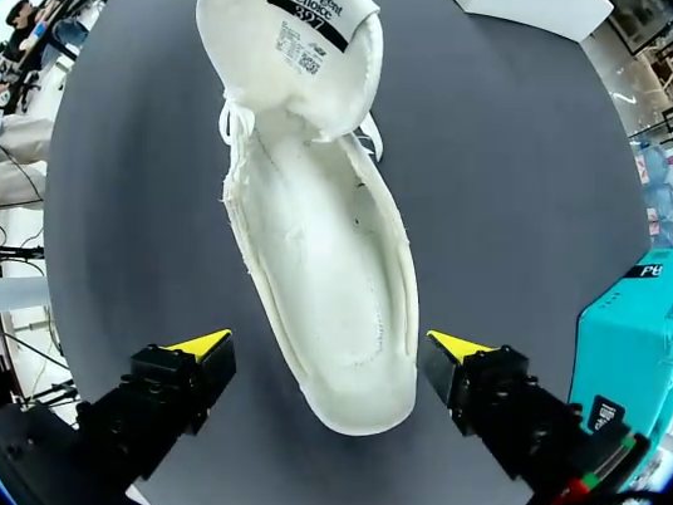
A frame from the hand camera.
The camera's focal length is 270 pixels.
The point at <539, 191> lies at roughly 20.4 cm from the camera.
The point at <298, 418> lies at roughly 20.4 cm from the camera.
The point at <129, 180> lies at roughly 20.7 cm from the camera.
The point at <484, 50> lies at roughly 20.5 cm from the camera.
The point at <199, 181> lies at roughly 20.6 cm from the camera.
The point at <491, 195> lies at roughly 20.4 cm from the camera.
